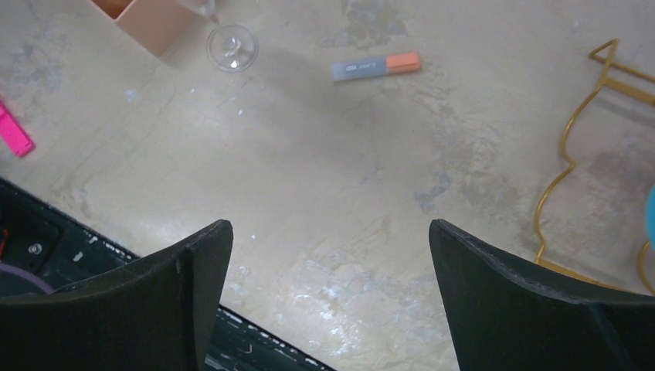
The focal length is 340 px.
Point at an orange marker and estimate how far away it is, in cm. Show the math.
Location: (398, 63)
Edge pixels: (332, 72), (420, 61)
Span in the image = sqrt((420 - 332)^2 + (72 - 61)^2) = 89 px
Actual span ≈ 11.4 cm
Depth = focal length * actual span / span in the image = 340 * 11.4 / 89 = 43.6 cm
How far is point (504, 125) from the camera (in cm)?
44.2
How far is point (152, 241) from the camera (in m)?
0.440
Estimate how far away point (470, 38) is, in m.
0.448
